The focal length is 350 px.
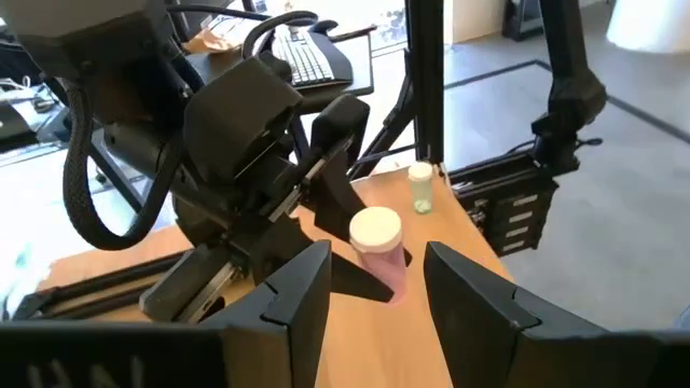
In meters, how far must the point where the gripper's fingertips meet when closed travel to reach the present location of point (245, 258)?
0.098

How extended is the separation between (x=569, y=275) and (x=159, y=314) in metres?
1.584

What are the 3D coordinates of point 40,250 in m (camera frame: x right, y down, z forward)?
(-1.836, 0.317, 2.060)

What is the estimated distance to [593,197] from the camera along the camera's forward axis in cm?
164.3

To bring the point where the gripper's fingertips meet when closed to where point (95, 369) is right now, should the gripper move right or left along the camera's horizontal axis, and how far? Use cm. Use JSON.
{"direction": "left", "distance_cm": 3.6}

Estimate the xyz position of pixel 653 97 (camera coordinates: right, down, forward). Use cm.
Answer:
(187.9, -61.4, 212.3)

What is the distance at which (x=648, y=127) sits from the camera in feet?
6.351

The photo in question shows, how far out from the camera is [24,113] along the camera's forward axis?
1479 mm

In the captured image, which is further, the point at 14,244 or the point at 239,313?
the point at 14,244

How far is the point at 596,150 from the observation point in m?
1.871

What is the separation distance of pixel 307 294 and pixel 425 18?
0.412 m

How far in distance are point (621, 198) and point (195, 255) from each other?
197.3 centimetres

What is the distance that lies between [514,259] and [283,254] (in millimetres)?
1504

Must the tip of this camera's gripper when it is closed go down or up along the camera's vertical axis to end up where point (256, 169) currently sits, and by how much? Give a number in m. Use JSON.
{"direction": "up", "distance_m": 0.035}

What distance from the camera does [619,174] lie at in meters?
1.723

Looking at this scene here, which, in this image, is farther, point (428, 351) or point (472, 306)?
point (428, 351)

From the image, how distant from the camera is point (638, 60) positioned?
8.106ft

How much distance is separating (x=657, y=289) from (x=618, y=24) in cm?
234.1

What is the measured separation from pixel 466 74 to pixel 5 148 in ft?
9.204

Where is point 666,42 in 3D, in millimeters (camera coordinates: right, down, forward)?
(2249, -1094, 2444)

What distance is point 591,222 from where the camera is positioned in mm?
1544

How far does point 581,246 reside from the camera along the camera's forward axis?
1466 mm

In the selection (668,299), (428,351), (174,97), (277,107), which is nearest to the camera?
(277,107)

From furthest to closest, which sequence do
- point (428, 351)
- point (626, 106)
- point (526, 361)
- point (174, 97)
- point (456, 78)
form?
point (456, 78) > point (626, 106) > point (428, 351) > point (174, 97) > point (526, 361)

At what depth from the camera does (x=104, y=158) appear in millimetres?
1947

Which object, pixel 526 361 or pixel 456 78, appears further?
pixel 456 78

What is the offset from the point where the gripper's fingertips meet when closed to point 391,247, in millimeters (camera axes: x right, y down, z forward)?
(12, 6, 65)
